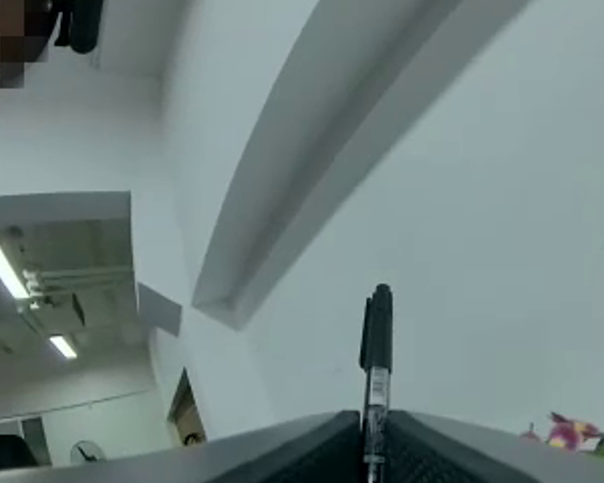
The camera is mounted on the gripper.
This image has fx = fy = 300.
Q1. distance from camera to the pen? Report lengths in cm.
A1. 10.2

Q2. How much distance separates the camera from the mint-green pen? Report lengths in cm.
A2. No mint-green pen in this image

